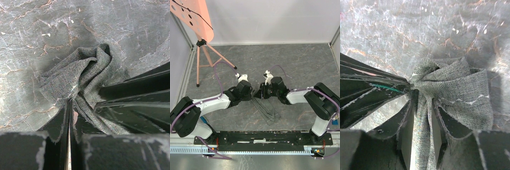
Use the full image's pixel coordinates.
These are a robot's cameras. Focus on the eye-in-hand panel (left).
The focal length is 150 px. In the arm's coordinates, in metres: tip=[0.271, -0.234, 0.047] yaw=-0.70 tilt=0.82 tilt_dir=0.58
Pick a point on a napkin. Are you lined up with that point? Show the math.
Napkin: pixel (81, 72)
Spot straight below the gripper: (60, 97)
Gap right in the picture: about 0.015 m
Gap up in the picture: about 0.031 m
Picture right, in the arm's axes = (cos(yaw), sin(yaw)) = (cos(-0.70), sin(-0.70)) = (0.765, -0.644)
Picture up, in the arm's axes = (-sin(yaw), cos(yaw)) = (0.644, 0.765)
Move = gap right * picture right + gap up * picture up = 0.015 * (0.765, -0.644) + 0.031 * (0.644, 0.765) = (0.031, 0.014) m
New position = tip + move = (0.271, -0.234) + (0.031, 0.014) = (0.302, -0.220) m
Distance to move = sqrt(0.031^2 + 0.014^2) = 0.034 m
Lined up (within 0.02 m)? 0.034 >= 0.02, so no
